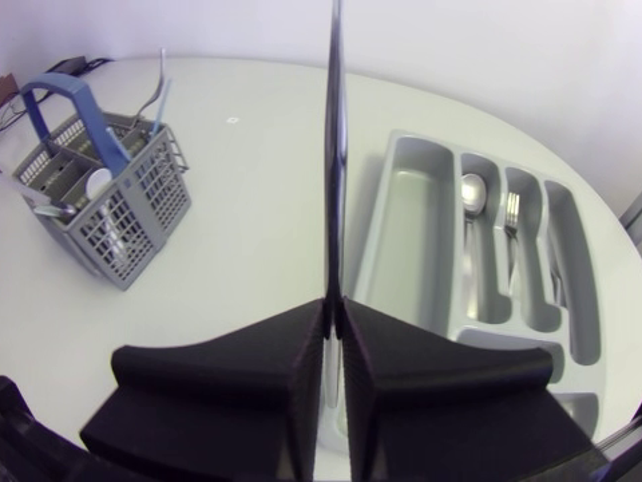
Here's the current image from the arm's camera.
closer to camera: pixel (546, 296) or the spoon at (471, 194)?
It's pixel (546, 296).
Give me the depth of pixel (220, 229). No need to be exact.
Roughly 34 cm from the viewpoint.
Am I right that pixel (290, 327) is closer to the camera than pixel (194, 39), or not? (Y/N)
Y
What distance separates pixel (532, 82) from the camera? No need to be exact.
Its depth is about 45 cm.
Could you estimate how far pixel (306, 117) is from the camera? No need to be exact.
48 cm, roughly.
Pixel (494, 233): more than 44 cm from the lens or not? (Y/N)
N
